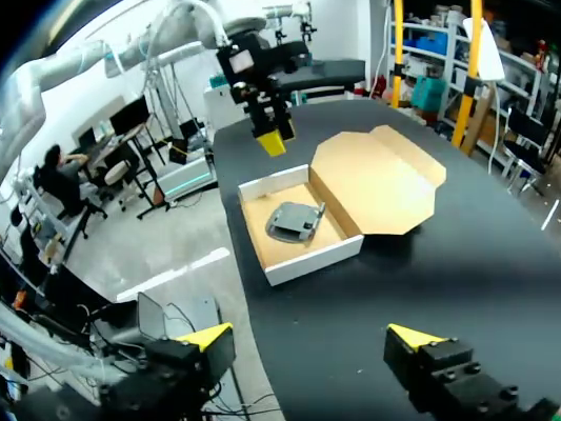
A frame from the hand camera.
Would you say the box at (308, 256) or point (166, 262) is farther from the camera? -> point (166, 262)
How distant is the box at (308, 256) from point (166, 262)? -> 55.2 inches
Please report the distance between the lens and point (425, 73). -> 73.6 inches
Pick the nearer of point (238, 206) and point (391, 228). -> point (391, 228)
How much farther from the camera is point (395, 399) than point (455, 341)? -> 4.0 inches
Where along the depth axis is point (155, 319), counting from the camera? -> 34.0 inches
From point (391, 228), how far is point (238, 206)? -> 11.3 inches
